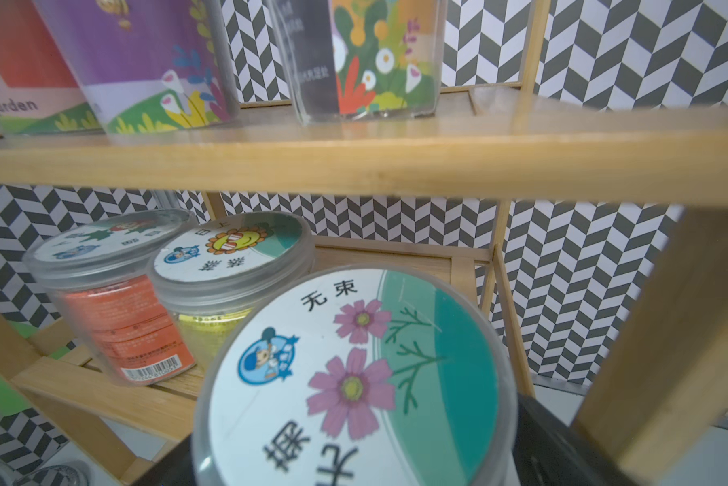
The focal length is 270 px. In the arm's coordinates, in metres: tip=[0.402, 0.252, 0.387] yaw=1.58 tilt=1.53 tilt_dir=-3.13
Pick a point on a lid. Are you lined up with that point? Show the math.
Lid: pixel (314, 365)
Where the gripper would land if lowered straight down: (363, 410)
Error right in the picture ~ -0.013 m
Error up in the picture ~ -0.004 m
Picture right, in the arm's axes = (cos(yaw), sin(yaw)) = (cos(1.58), sin(1.58)) = (-0.009, 1.000)
Picture up, in the arm's axes = (-sin(yaw), cos(yaw)) = (-1.000, -0.009)
Move = error right * picture right + error up * picture up = -0.013 * (-0.009, 1.000) + (-0.004) * (-1.000, -0.009) = (0.004, -0.013) m
Goal = tip + move = (0.402, 0.252) + (0.004, -0.013) = (0.406, 0.239) m
Distance to move = sqrt(0.004**2 + (-0.013)**2) = 0.014 m
Lined up (within 0.02 m)? 0.014 < 0.02, so yes
